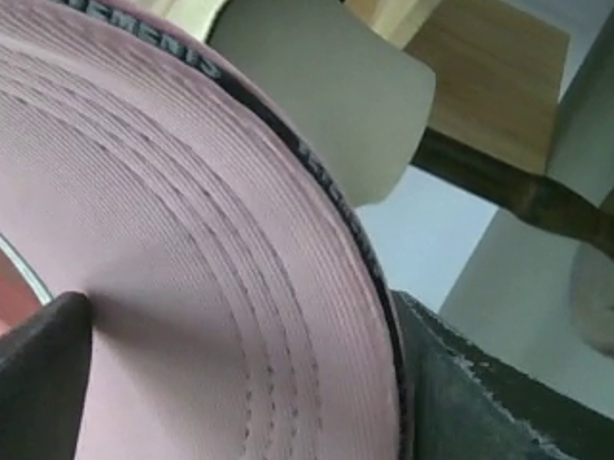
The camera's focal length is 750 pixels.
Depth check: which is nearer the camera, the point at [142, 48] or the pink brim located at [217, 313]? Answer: That's the point at [142, 48].
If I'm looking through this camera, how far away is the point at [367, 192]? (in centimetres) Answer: It's about 45.7 cm away.
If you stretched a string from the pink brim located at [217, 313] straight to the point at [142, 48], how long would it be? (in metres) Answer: They're about 0.050 m apart.
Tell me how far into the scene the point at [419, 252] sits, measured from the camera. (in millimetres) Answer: It's about 916 mm away.
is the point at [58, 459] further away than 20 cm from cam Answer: No.
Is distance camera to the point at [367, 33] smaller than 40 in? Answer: Yes.
